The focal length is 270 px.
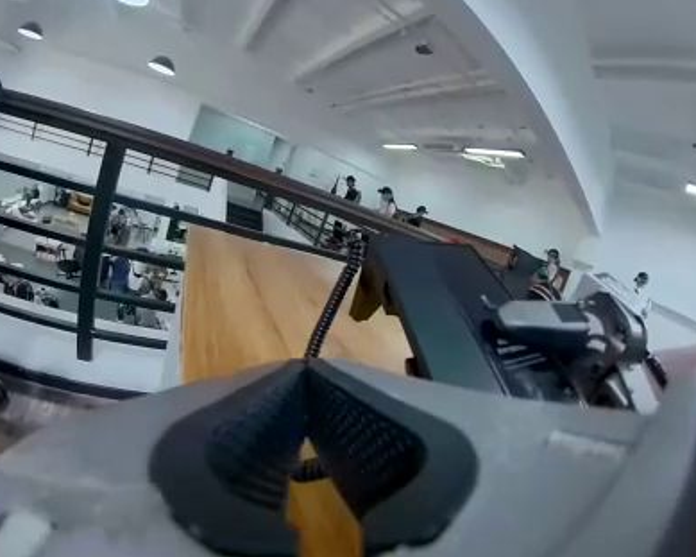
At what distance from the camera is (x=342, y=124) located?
20.116ft

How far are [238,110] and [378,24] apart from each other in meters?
3.66

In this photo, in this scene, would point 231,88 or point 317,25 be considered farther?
point 231,88

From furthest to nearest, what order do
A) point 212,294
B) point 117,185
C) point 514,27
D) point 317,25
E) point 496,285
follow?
point 317,25 > point 514,27 > point 117,185 > point 212,294 > point 496,285

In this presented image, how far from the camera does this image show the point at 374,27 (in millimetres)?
2976

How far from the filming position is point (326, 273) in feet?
2.82

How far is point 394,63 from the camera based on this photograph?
3744 mm

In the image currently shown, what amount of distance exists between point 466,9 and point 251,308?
173.7 cm

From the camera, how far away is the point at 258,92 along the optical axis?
16.288 feet

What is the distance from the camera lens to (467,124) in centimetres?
474.9

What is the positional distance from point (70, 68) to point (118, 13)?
1.60m

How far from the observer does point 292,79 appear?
511.2 cm

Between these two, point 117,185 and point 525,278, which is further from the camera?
point 525,278

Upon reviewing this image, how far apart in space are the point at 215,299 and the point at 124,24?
6.48m

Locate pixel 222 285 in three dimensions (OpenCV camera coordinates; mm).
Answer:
(-232, 20, 474)

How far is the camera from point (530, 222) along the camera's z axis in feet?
15.45

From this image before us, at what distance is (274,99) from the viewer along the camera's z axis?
5.22m

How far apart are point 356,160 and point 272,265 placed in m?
6.50

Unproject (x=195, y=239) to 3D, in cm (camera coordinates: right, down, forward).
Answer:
(-39.4, -9.2, 62.8)

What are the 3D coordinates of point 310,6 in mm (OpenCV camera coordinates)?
(-369, -3964, 2725)

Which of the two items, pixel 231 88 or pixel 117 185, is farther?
pixel 231 88

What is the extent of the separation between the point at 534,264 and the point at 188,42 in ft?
22.45

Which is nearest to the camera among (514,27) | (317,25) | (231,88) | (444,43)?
(514,27)
